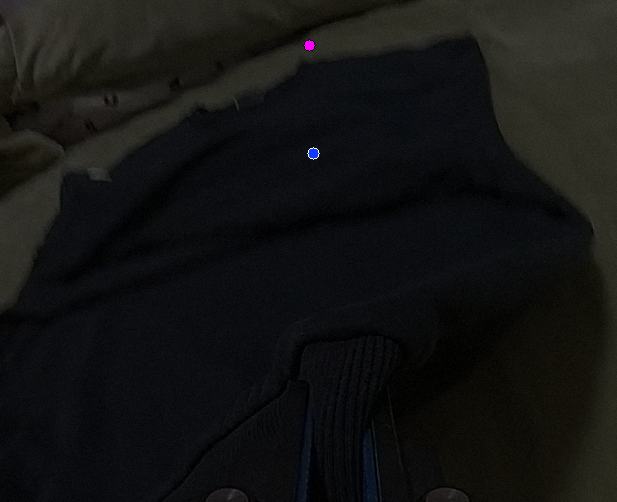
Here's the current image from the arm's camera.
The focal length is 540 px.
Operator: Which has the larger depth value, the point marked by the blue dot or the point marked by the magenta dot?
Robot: point marked by the magenta dot
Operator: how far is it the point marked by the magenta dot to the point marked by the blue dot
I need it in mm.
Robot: 336
